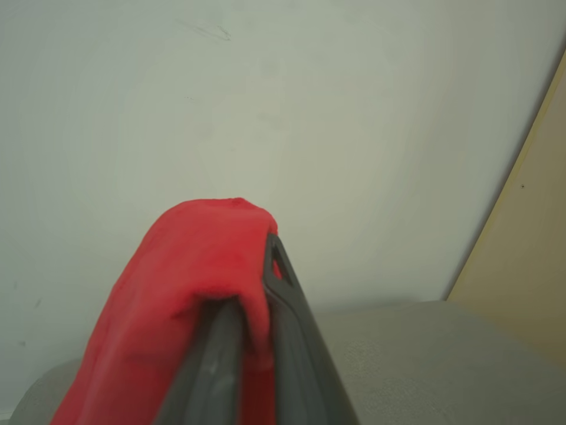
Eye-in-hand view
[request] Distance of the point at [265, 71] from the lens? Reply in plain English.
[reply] That's 469 mm.
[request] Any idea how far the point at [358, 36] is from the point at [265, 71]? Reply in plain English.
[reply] Roughly 173 mm in a straight line.
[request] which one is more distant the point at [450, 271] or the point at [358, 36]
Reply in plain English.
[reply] The point at [450, 271], it's more distant.
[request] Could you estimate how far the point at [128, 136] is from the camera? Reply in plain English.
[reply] The point at [128, 136] sits about 431 mm away.
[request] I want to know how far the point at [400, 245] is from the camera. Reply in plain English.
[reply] Roughly 744 mm from the viewpoint.
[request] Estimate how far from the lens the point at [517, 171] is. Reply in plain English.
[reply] The depth is 733 mm.
